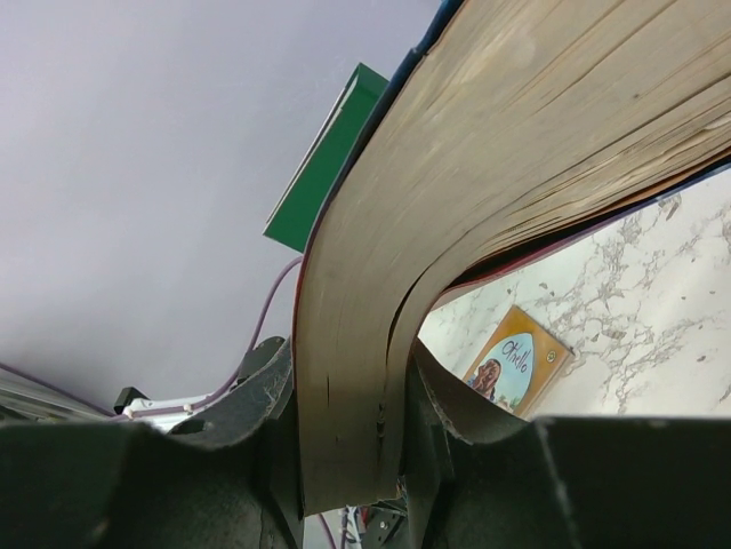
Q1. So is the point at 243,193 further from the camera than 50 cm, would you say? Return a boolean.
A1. true

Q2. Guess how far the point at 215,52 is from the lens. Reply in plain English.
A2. The depth of the point at 215,52 is 74.7 cm.

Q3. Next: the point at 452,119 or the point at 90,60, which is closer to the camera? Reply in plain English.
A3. The point at 452,119 and the point at 90,60 differ in depth, and the closer of them is the point at 452,119.

